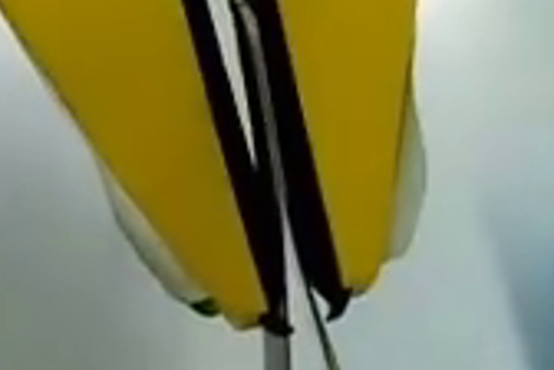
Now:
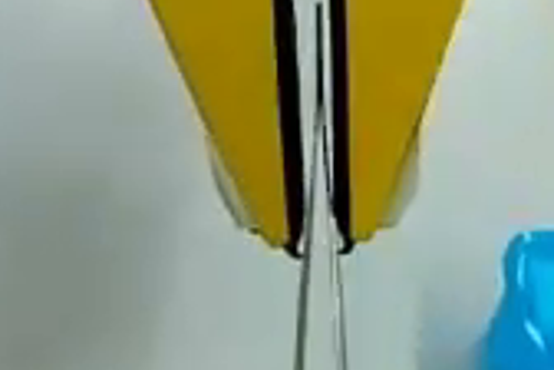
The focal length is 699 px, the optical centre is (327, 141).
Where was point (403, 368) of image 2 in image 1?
[489, 287]
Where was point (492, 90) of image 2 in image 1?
[505, 17]
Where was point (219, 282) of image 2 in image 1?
hidden
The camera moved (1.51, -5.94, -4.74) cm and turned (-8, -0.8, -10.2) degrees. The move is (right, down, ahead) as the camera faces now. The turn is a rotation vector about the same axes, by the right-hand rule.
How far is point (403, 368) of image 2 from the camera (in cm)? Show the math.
In image 1: (489, 287)
Lens distortion: too large to triangulate
Depth ≈ 24.1 cm
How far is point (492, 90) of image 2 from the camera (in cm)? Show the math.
In image 1: (505, 17)
Lens distortion: too large to triangulate
Depth ≈ 35.5 cm
